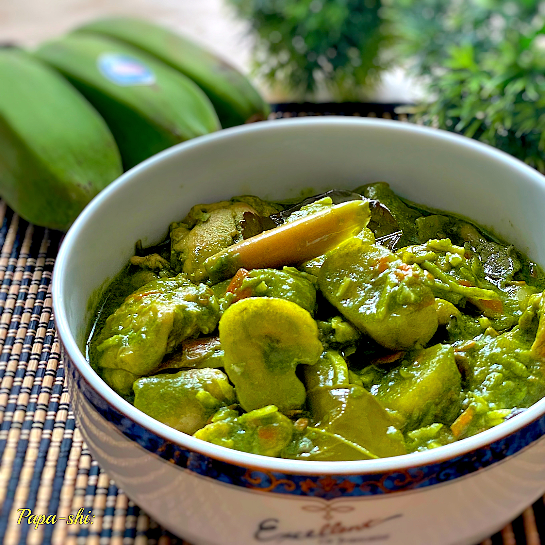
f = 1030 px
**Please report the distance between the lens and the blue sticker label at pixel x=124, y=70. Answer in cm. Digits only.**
47.9

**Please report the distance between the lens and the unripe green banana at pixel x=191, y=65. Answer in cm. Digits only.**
50.9

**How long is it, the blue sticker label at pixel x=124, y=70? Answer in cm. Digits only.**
2.8

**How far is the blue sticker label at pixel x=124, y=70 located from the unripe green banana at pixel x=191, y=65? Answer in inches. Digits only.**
1.7

